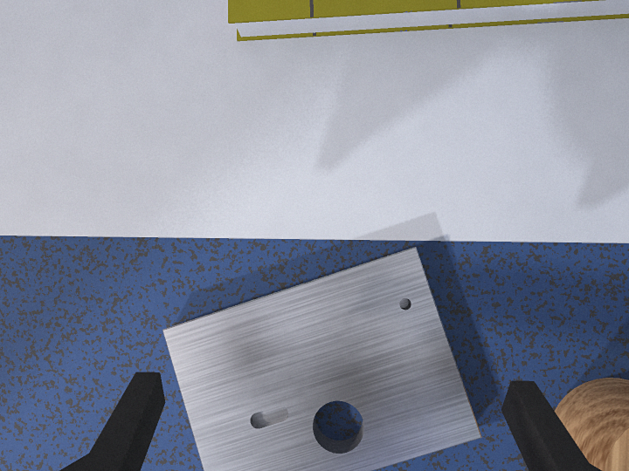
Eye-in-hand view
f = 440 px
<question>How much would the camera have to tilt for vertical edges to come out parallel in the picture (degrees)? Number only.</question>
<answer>84</answer>
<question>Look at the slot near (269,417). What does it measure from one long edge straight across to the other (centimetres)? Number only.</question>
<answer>0.7</answer>
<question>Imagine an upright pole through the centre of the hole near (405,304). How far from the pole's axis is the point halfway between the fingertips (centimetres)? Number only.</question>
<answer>3.5</answer>
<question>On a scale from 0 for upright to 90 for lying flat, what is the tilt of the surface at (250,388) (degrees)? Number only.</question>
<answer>90</answer>
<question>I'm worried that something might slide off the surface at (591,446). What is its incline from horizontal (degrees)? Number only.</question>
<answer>90</answer>
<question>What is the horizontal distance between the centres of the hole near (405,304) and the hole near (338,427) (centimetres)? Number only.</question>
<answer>5.7</answer>
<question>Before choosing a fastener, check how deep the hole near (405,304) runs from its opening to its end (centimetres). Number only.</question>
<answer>0.8</answer>
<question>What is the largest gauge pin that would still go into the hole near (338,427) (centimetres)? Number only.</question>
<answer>2.1</answer>
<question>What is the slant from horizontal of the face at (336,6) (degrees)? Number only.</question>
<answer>0</answer>
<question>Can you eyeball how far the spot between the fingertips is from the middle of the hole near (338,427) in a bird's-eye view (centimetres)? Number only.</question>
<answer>2.8</answer>
